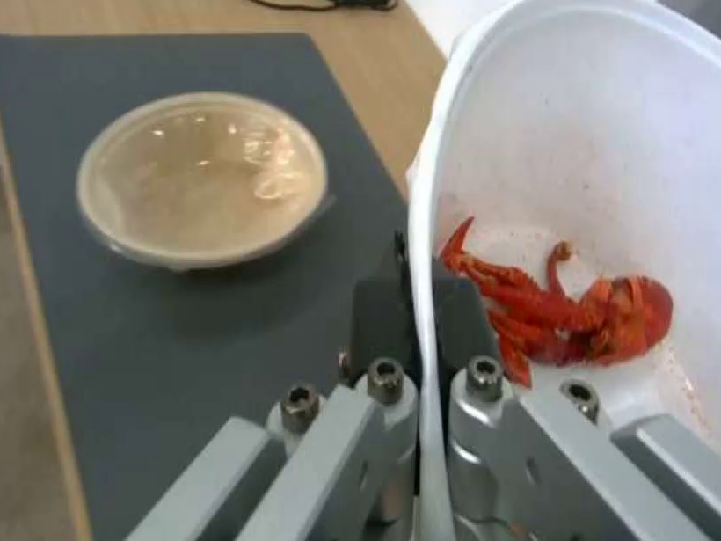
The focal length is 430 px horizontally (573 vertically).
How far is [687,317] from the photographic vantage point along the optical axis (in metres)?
0.199

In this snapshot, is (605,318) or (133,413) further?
(133,413)

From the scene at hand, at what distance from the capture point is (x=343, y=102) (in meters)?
0.617

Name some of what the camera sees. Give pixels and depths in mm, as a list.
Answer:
- red scraps (563, 313): 185 mm
- bowl (615, 145): 193 mm

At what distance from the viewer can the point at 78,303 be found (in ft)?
1.206

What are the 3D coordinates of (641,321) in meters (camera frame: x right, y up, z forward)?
(0.131, -0.018, 0.196)

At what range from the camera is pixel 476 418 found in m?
0.087

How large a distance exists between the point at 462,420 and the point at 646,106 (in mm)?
161

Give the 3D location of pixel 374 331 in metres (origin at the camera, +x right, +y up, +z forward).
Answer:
(0.003, -0.011, 0.107)

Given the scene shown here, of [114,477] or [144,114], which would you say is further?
[144,114]

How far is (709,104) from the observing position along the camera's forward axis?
17.5cm

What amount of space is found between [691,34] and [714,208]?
0.058 metres

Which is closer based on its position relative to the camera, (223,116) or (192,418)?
(192,418)

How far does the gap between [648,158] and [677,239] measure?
33 mm

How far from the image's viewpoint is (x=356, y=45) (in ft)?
2.308

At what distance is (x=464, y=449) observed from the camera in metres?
0.091

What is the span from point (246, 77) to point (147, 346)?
31.4 cm

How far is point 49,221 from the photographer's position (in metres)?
0.392
